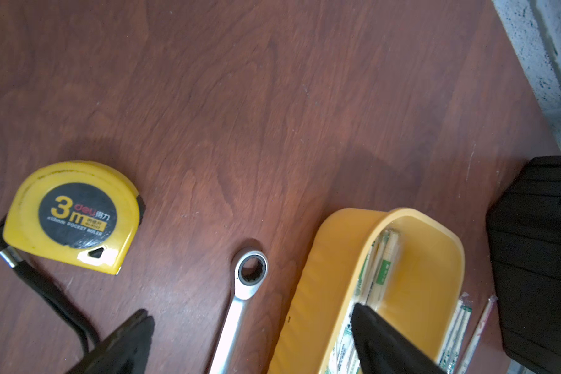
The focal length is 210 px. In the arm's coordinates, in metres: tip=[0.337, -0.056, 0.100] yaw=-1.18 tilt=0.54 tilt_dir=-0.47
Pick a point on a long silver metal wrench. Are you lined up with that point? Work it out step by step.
Long silver metal wrench: pixel (247, 279)
Spot straight below the gripper: (212, 243)
Offset right in the picture ≈ 0.029 m
Offset up in the picture ≈ -0.032 m
Picture right, in the arm's axes = (cos(yaw), sin(yaw)) = (cos(-1.18), sin(-1.18)) = (0.381, -0.925)
Picture up, in the arm's axes = (-sin(yaw), cos(yaw)) = (0.925, 0.381)
Move = offset right * picture right + offset up * picture up = 0.029 * (0.381, -0.925) + (-0.032) * (0.925, 0.381) = (-0.019, -0.039) m
New position = tip + move = (0.337, -0.056) + (-0.019, -0.039) = (0.318, -0.095) m
Length of the move = sqrt((-0.019)^2 + (-0.039)^2) = 0.043 m
Lined up (within 0.02 m)? 0.043 >= 0.02, so no
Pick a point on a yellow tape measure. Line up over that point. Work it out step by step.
Yellow tape measure: pixel (74, 219)
Spot straight below the gripper: (212, 243)
Offset right in the picture ≈ -0.080 m
Offset up in the picture ≈ 0.034 m
Picture right, in the arm's axes = (cos(yaw), sin(yaw)) = (cos(-1.18), sin(-1.18)) = (0.381, -0.925)
Picture up, in the arm's axes = (-sin(yaw), cos(yaw)) = (0.925, 0.381)
Move = offset right * picture right + offset up * picture up = -0.080 * (0.381, -0.925) + 0.034 * (0.925, 0.381) = (0.001, 0.087) m
New position = tip + move = (0.337, -0.056) + (0.001, 0.087) = (0.338, 0.031) m
Length of the move = sqrt(0.001^2 + 0.087^2) = 0.087 m
Already lined up (within 0.02 m)? 0.087 >= 0.02, so no
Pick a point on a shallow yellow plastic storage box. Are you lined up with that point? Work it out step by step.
Shallow yellow plastic storage box: pixel (423, 288)
Spot straight below the gripper: (212, 243)
Offset right in the picture ≈ 0.233 m
Offset up in the picture ≈ -0.074 m
Picture right, in the arm's axes = (cos(yaw), sin(yaw)) = (cos(-1.18), sin(-1.18)) = (0.381, -0.925)
Picture up, in the arm's axes = (-sin(yaw), cos(yaw)) = (0.925, 0.381)
Move = offset right * picture right + offset up * picture up = 0.233 * (0.381, -0.925) + (-0.074) * (0.925, 0.381) = (0.020, -0.244) m
New position = tip + move = (0.337, -0.056) + (0.020, -0.244) = (0.357, -0.300) m
Length of the move = sqrt(0.020^2 + (-0.244)^2) = 0.245 m
Lined up (within 0.02 m)? 0.245 >= 0.02, so no
